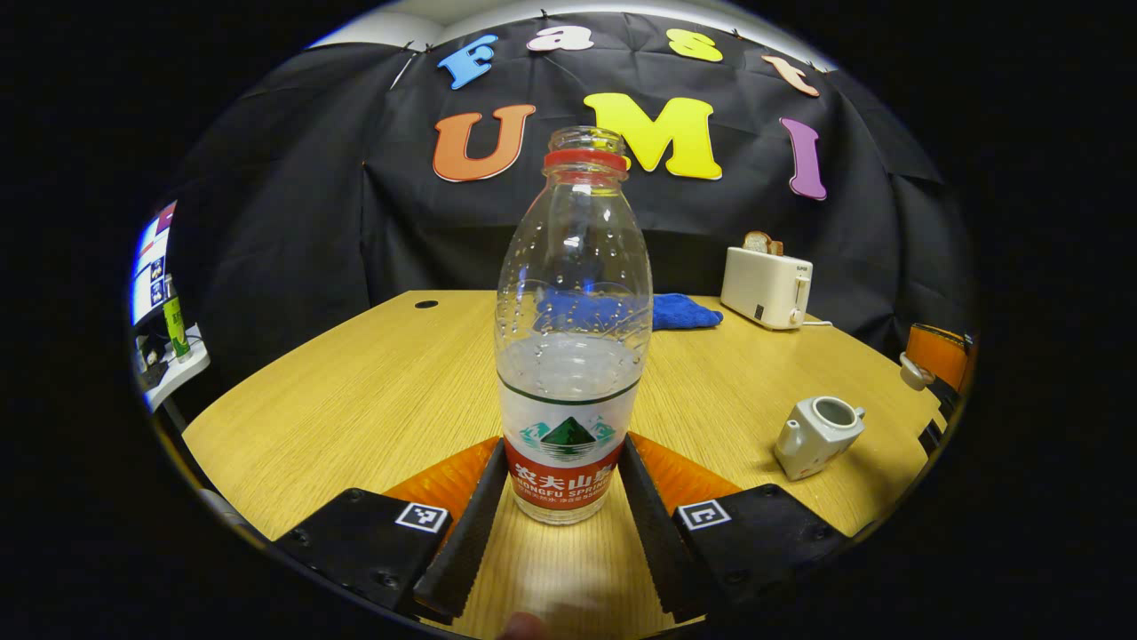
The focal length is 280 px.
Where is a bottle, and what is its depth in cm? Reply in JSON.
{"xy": [574, 283], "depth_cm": 8.4}
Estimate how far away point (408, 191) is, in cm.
61.0
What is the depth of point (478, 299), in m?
0.600
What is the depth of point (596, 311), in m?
0.086
